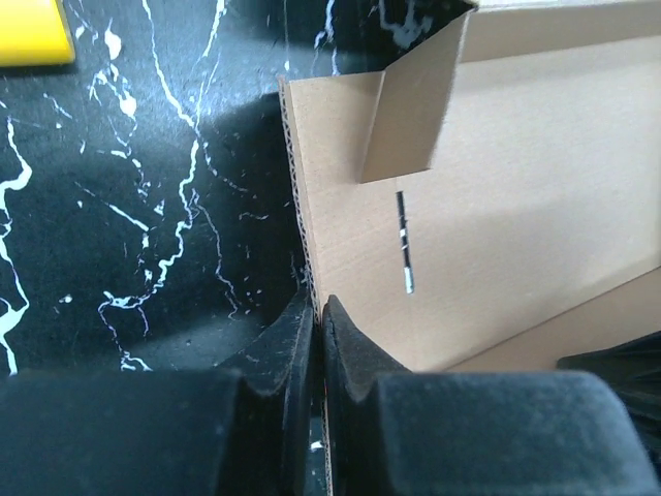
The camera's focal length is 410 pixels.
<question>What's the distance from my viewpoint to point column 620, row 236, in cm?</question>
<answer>29.9 centimeters, roughly.</answer>
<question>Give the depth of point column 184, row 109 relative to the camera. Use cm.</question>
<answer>Roughly 16.6 centimeters.</answer>
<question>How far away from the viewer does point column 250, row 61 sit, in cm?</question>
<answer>Roughly 17.3 centimeters.</answer>
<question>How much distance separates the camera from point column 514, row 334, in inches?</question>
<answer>10.8 inches from the camera.</answer>
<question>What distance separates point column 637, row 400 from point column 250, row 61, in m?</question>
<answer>0.243 meters or so.</answer>
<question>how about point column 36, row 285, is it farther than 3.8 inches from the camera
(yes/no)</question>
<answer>Yes.</answer>
